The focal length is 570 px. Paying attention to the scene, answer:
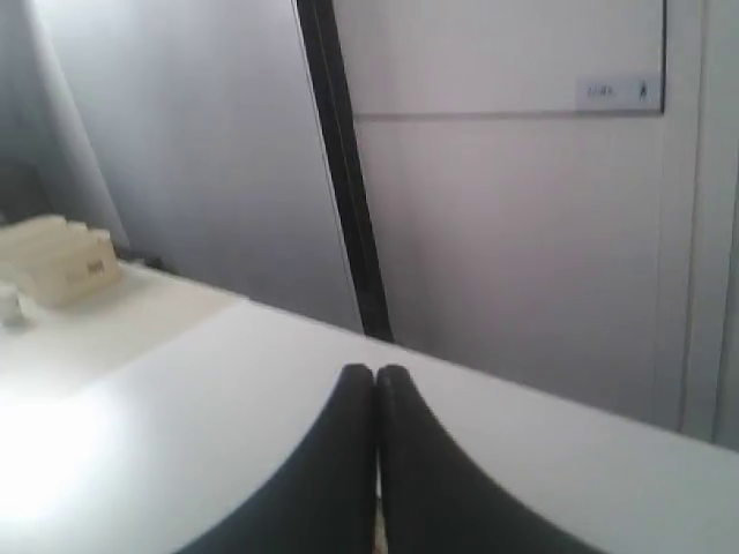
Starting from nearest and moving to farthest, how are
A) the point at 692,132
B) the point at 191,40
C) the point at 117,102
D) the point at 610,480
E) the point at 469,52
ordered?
1. the point at 610,480
2. the point at 692,132
3. the point at 469,52
4. the point at 191,40
5. the point at 117,102

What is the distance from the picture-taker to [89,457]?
0.937 meters

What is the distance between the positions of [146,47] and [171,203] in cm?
55.8

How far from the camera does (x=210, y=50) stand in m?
1.614

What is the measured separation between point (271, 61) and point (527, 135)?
2.292 feet

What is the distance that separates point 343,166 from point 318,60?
268 millimetres

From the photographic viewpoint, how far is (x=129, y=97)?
6.513 feet

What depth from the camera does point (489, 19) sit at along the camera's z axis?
1127 millimetres

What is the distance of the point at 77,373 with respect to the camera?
46.36 inches

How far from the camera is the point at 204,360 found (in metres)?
1.152

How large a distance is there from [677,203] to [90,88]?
199.1 cm

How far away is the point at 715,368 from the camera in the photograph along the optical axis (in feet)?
3.685

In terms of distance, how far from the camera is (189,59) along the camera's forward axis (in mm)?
1690

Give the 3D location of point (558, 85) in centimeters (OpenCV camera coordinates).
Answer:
(36.5, -31.5, 110.1)

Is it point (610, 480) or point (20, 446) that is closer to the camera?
point (610, 480)

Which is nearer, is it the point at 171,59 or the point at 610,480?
the point at 610,480

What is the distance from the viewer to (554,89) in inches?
43.64

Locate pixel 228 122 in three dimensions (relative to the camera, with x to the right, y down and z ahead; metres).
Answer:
(-0.416, -0.378, 1.696)

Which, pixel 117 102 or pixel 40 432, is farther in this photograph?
pixel 117 102

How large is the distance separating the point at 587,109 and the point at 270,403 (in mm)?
798

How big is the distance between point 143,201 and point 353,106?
1192 mm

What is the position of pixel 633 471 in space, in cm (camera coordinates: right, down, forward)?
(35.1, 29.4, 76.2)

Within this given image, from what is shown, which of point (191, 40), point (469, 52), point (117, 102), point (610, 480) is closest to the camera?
point (610, 480)
